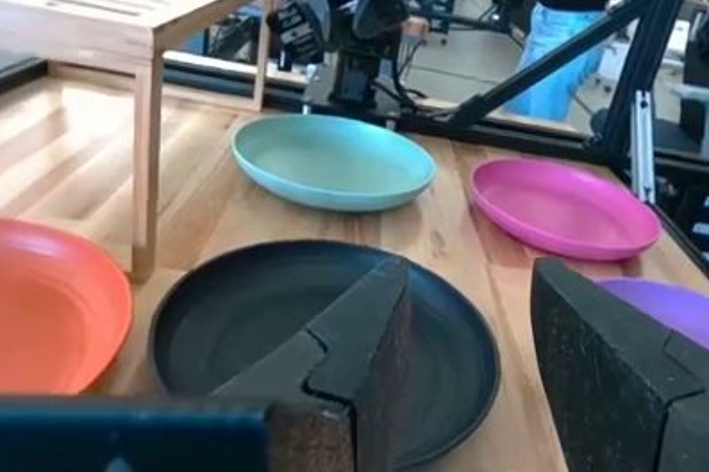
gripper lateral delta to the black plate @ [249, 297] (centimetres):
12.5 left
the black plate vertical alignment error from the tool axis, hand camera (centimetres):
14.2 down
approach-axis distance from fingertips to the black plate (centimetres):
23.0
